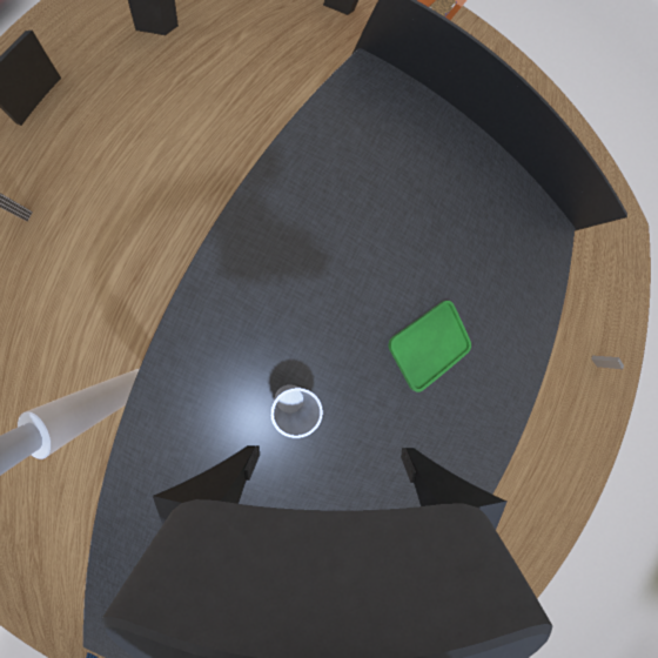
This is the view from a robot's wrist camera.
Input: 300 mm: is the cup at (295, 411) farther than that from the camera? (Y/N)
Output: Y
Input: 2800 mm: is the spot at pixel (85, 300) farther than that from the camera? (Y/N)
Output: N
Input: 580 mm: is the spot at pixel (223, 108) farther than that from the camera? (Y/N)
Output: Y
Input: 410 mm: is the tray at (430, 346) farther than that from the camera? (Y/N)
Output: Y
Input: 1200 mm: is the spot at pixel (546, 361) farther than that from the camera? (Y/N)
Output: N
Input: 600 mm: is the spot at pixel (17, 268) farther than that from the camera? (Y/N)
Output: Y
